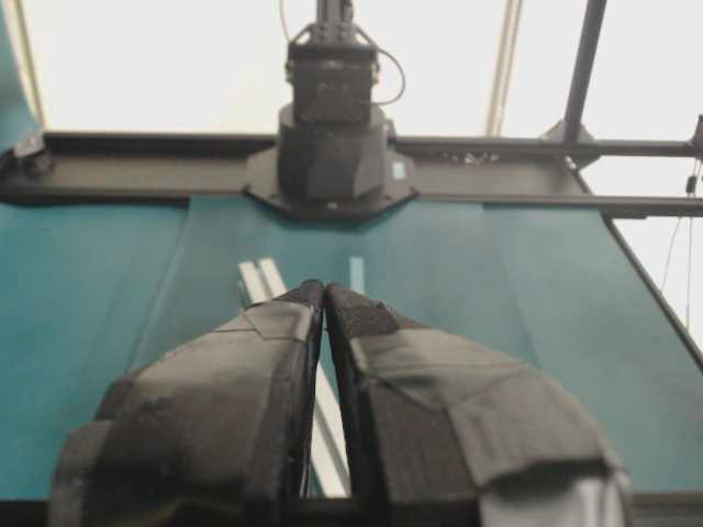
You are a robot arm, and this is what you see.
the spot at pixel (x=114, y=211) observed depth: 76.5 centimeters.
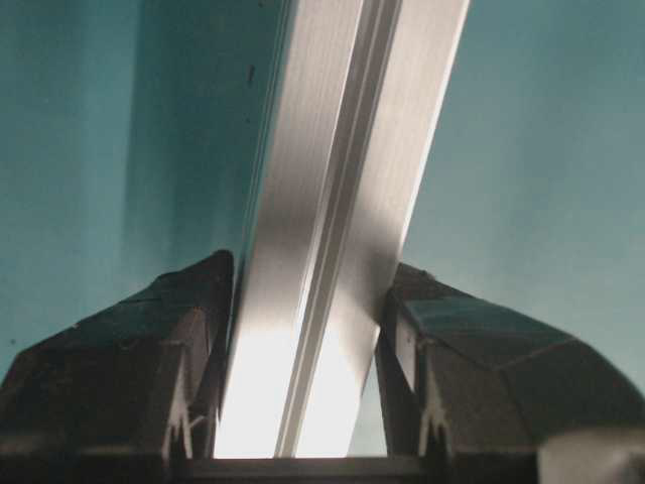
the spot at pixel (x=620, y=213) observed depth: 23.3 centimeters.
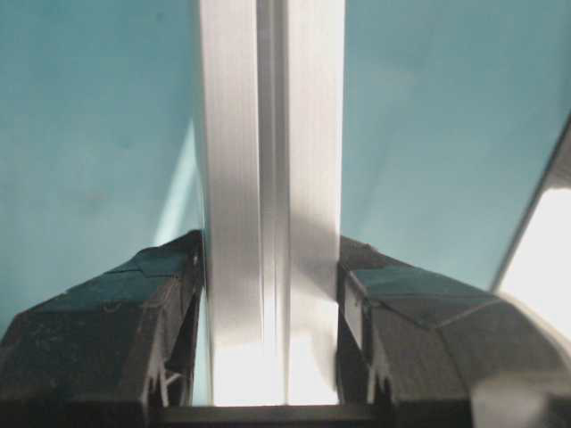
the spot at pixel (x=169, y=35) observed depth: 40.7 centimeters.
